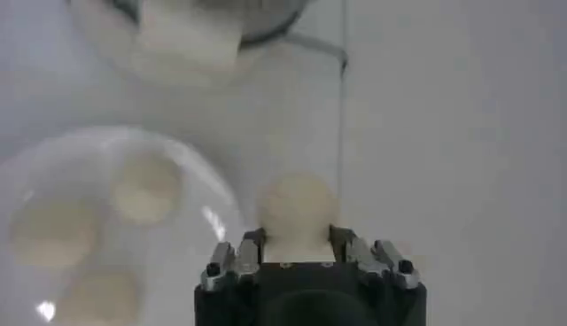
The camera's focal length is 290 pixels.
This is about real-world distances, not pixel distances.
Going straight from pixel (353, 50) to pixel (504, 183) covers 58.9 centimetres.
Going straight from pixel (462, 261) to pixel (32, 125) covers 83.3 centimetres.
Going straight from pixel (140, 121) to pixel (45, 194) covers 13.5 centimetres.
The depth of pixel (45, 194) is 31.9 centimetres.
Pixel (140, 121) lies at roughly 38.7 centimetres from the camera.
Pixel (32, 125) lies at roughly 33.1 centimetres from the camera.
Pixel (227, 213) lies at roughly 40.5 centimetres from the camera.
